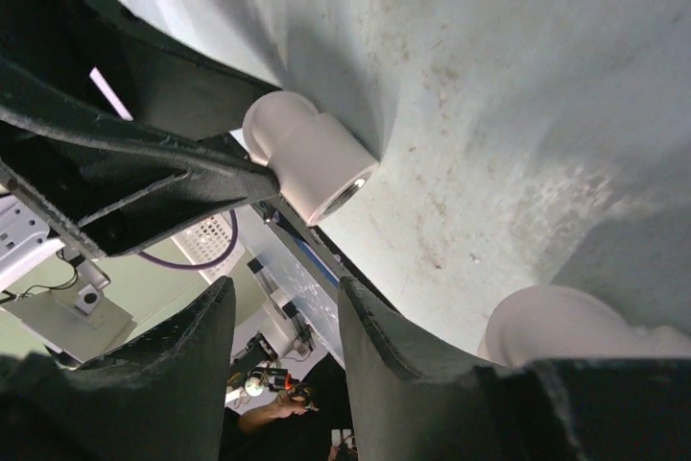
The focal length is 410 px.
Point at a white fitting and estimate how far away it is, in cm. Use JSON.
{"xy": [299, 141], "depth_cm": 15.9}
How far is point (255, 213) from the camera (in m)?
0.51
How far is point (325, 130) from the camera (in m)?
0.16
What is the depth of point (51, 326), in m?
0.73
